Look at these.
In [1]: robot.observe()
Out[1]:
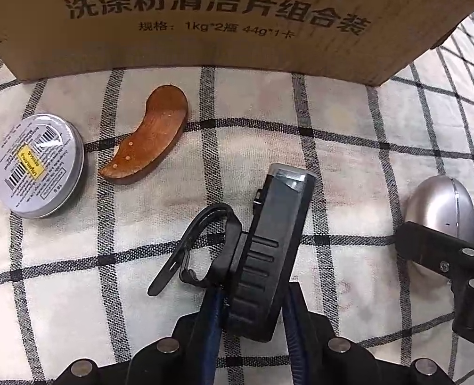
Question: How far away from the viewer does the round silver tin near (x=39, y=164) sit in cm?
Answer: 10.8cm

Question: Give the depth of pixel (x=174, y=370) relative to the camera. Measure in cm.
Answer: 6.7cm

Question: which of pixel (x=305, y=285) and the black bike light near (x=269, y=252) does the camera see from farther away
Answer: pixel (x=305, y=285)

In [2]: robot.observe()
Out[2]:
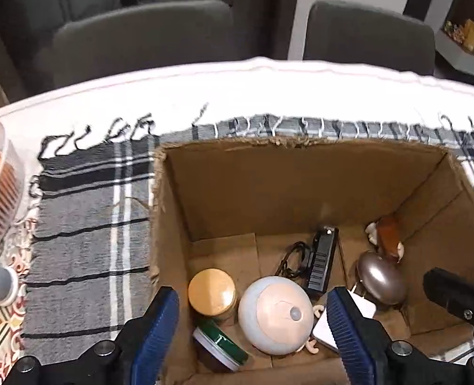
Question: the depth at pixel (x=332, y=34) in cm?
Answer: 53.9cm

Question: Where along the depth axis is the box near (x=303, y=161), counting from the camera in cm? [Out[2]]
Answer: 20.3cm

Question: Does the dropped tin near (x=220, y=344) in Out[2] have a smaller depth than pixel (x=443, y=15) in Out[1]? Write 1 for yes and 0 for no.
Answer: 0

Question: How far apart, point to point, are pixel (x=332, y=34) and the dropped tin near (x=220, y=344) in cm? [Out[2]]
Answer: 61.2cm

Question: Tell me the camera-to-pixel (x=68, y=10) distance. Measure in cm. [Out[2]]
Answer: 104.0cm

